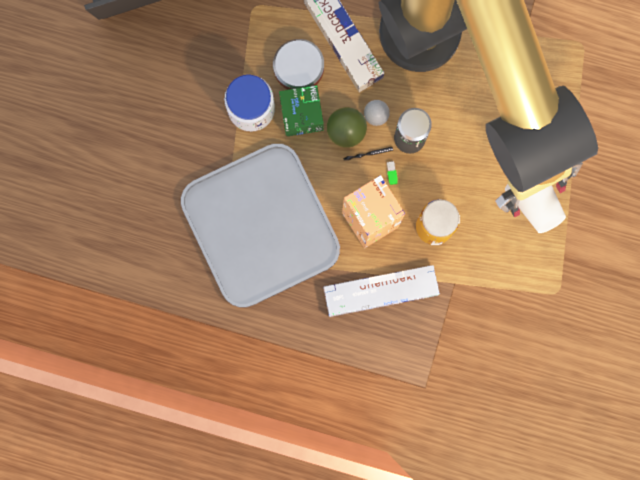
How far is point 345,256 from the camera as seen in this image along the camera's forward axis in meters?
2.325

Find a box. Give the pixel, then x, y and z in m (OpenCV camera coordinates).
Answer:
(301, 110), at (-0.030, -0.211, 2.281)

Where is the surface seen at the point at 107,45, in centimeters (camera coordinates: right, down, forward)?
(-35.8, -32.8, 236.2)

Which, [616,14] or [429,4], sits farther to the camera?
[616,14]

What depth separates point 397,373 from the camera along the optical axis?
230.5 centimetres

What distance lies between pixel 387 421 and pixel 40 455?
75.6 cm

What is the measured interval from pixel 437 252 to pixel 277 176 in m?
0.295

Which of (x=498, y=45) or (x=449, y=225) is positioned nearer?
(x=498, y=45)

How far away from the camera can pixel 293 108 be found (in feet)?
7.484

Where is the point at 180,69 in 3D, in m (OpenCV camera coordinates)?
(-0.235, -0.287, 2.358)

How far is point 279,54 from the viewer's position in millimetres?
2324

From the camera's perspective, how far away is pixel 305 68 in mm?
2321

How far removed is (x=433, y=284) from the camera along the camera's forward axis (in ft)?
7.486

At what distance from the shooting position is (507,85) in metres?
1.804

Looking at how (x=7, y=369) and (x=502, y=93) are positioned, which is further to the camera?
(x=7, y=369)

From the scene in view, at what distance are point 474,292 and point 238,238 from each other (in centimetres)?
89.2

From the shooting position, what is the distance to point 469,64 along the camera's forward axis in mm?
2357

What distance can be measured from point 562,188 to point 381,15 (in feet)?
1.575
